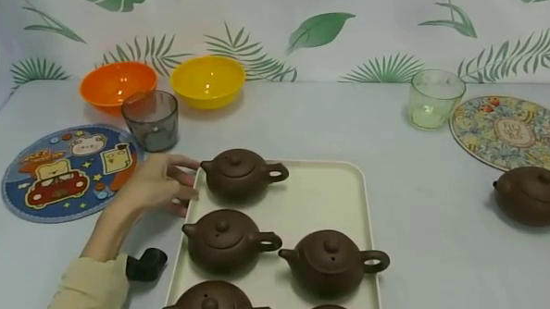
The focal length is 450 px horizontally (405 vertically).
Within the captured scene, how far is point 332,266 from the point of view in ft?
1.462

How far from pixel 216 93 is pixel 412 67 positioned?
315 mm

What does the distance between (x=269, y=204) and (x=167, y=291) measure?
0.526 feet

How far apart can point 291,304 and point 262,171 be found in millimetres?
165

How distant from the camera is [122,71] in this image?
26.77 inches

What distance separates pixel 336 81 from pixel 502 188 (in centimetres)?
32.1

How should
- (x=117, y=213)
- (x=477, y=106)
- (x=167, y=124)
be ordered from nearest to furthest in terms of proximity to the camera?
1. (x=117, y=213)
2. (x=167, y=124)
3. (x=477, y=106)

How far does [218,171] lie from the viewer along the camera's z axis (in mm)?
544

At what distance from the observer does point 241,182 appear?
54.8 cm

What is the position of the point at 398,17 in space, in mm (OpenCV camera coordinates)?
(177, -216, 617)

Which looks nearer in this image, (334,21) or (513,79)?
(334,21)

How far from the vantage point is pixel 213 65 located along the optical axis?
683 mm

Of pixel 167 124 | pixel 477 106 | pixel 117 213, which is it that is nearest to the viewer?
pixel 117 213

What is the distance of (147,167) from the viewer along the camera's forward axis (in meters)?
0.512

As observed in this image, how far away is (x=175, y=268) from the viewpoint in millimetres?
504

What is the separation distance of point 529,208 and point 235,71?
0.435 m

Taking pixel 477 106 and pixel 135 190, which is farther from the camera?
pixel 477 106

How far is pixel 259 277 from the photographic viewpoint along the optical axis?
504mm

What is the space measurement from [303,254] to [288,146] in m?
0.212

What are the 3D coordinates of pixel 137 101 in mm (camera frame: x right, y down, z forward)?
(-194, -83, 623)

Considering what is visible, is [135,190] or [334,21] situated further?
[334,21]

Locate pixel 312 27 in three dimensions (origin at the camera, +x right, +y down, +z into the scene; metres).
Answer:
(0.055, -0.206, 0.639)

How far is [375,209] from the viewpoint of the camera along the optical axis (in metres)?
0.551
